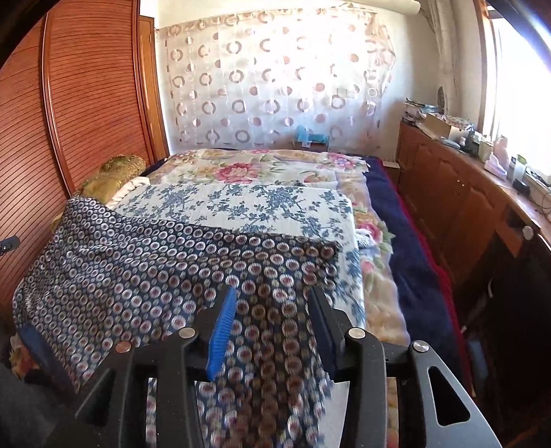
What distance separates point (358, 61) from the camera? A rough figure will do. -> 144 cm.
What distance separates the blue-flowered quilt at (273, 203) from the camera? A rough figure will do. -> 40 cm.
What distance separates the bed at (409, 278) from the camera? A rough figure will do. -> 56 cm.
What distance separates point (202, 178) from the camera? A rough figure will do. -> 117 cm.
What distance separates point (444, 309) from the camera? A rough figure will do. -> 45 cm.
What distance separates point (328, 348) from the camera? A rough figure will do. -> 7 cm.
